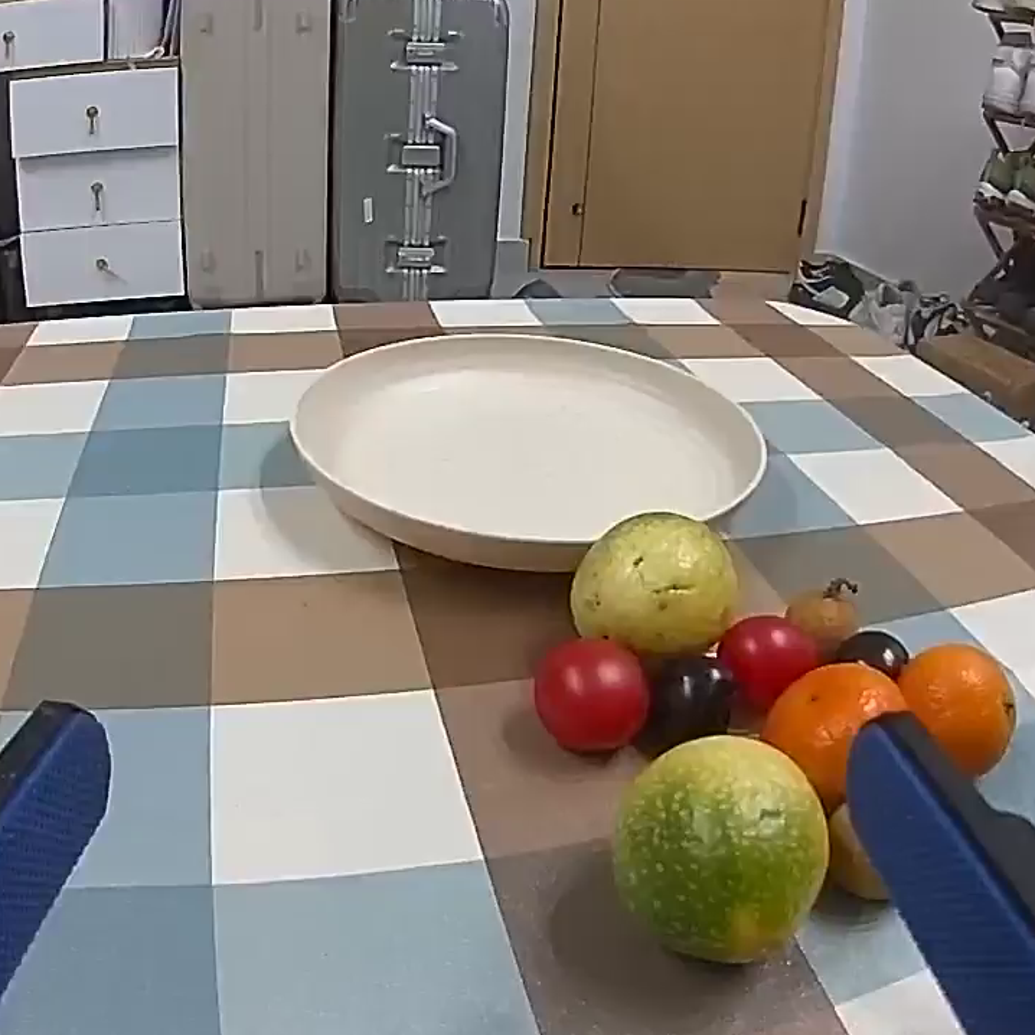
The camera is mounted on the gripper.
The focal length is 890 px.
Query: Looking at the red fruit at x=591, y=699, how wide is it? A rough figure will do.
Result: 3 cm.
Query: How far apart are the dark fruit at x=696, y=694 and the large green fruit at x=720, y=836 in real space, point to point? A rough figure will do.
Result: 7 cm.
